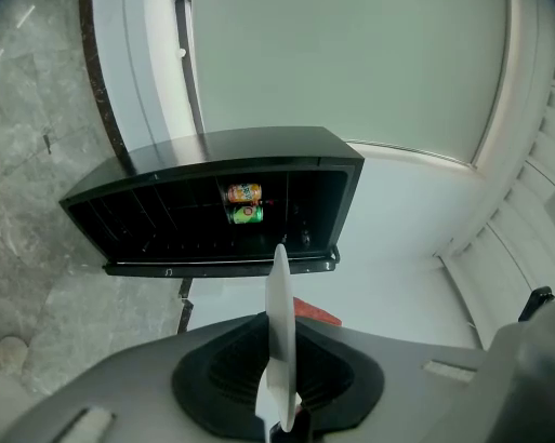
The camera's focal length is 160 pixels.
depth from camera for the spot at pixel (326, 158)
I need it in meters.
Looks like 0.35 meters.
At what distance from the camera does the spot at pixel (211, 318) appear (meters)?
Roughly 1.16 meters from the viewpoint.
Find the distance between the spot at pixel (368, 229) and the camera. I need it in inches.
Roughly 42 inches from the viewpoint.
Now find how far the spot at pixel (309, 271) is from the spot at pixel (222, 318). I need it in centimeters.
That's roughly 103 centimeters.
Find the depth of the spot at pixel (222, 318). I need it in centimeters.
It's roughly 116 centimeters from the lens.
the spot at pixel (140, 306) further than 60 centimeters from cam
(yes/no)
Yes.
